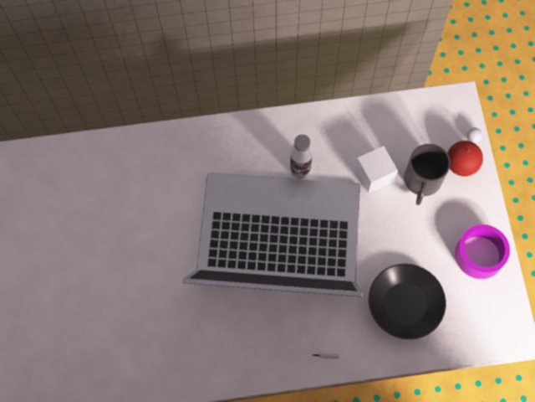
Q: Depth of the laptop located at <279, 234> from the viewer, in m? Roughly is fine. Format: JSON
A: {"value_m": 1.7}
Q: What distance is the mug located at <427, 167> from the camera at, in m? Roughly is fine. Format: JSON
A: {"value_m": 1.7}
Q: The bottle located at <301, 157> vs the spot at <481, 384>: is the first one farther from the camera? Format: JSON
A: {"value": false}
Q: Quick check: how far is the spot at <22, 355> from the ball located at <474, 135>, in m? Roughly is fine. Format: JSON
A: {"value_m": 1.0}
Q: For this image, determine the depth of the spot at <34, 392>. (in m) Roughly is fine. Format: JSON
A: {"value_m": 1.6}
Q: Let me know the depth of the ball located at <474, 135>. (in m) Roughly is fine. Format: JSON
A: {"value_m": 1.7}
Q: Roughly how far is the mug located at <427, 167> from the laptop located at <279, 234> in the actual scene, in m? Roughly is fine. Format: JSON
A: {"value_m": 0.3}
